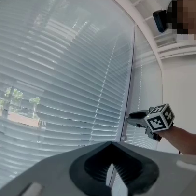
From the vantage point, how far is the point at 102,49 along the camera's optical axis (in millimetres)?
342

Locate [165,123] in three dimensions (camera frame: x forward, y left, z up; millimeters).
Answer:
(158, -206, -76)

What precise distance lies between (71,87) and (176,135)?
0.426 m

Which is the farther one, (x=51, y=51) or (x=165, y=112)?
(x=51, y=51)

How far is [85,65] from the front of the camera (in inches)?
11.31

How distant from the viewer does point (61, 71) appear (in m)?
0.234

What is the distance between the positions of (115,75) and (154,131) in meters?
0.320

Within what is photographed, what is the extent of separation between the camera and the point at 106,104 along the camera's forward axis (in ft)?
1.081

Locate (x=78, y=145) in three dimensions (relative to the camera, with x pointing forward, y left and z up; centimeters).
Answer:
(23.9, 7.6, -17.1)

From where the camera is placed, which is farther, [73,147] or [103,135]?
[103,135]

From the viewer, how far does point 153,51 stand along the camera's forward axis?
3.183 feet

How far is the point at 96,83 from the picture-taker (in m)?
0.311

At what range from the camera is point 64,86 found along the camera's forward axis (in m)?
0.239

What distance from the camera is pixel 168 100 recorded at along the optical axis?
0.966 metres

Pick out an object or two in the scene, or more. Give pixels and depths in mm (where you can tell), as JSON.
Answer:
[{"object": "blinds", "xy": [52, 88], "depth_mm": 217}, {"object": "white wall", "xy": [187, 88]}]

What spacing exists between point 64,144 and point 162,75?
1.931 metres

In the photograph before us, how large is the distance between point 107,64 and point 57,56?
227 millimetres

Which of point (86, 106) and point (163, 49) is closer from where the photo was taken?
point (86, 106)
